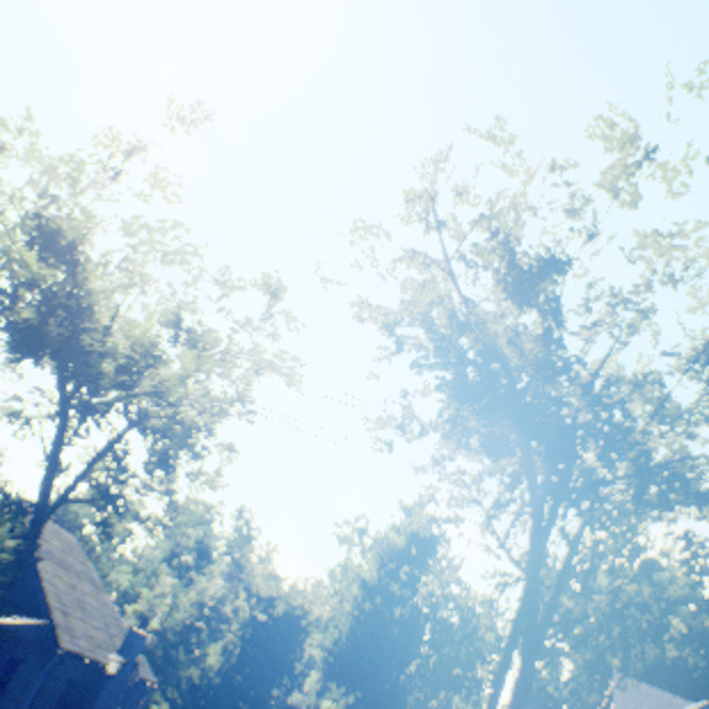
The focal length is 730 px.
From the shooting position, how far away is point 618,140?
18.6 metres

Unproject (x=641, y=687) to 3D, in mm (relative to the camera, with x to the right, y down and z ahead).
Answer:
(14100, 16150, 34218)

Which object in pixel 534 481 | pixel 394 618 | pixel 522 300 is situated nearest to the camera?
pixel 522 300

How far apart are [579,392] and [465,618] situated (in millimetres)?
39966

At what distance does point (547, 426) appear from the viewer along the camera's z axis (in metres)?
19.4

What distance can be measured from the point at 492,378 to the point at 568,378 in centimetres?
218

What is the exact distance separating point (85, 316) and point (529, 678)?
16.5 metres

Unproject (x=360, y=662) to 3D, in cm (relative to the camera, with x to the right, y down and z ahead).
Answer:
(81, 2446, 5823)

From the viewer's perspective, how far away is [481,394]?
22.4 metres

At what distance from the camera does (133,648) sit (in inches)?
1316

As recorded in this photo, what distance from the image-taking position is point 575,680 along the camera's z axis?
2800 inches

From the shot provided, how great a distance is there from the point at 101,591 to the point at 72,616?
5.34m

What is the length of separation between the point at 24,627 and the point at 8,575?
11547mm

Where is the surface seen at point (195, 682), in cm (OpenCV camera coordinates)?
(-315, 672, 1531)

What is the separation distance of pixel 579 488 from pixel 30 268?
16447 millimetres

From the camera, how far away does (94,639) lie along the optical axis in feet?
106

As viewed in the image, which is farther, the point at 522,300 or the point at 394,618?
the point at 394,618

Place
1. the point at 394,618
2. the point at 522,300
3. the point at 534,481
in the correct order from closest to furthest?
1. the point at 522,300
2. the point at 534,481
3. the point at 394,618

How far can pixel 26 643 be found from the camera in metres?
29.5

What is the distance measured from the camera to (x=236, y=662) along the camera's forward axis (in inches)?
607

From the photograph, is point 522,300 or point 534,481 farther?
point 534,481

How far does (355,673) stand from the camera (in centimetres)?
5825
